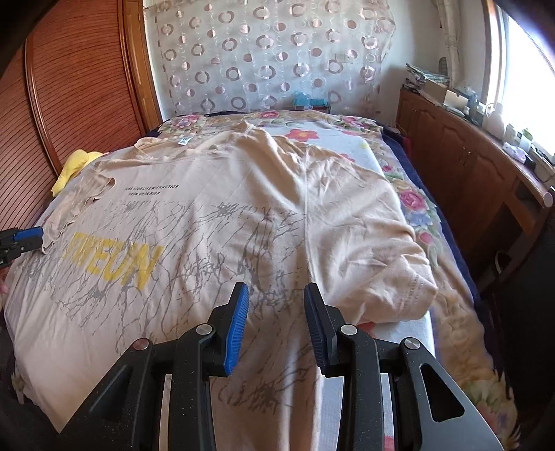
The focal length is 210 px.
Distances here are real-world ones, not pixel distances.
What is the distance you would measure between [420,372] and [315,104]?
75.29 inches

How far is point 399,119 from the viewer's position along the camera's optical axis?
154.0 centimetres

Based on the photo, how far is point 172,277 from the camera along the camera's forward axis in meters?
0.155

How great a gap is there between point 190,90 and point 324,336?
2306mm

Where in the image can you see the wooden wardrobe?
(77, 87)

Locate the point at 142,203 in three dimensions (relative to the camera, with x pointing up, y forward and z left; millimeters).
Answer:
(41, 226, 164)

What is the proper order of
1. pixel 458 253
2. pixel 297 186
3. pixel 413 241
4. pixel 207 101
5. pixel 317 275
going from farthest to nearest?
pixel 207 101, pixel 458 253, pixel 297 186, pixel 413 241, pixel 317 275

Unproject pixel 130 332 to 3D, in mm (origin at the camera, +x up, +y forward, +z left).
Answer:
(-72, 122, 109)

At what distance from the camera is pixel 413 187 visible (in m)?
0.671

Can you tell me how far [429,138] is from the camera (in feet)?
3.630

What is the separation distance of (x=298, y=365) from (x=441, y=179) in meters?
1.475

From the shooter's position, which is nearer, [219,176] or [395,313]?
[395,313]

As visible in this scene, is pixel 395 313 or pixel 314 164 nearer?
pixel 395 313

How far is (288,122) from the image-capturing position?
107.6 cm

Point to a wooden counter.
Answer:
(486,162)

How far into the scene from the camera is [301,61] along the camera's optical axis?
4.566 feet

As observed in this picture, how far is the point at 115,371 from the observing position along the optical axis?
0.149 ft

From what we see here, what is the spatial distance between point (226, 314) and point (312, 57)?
2.044m

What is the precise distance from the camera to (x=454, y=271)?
16.39 inches
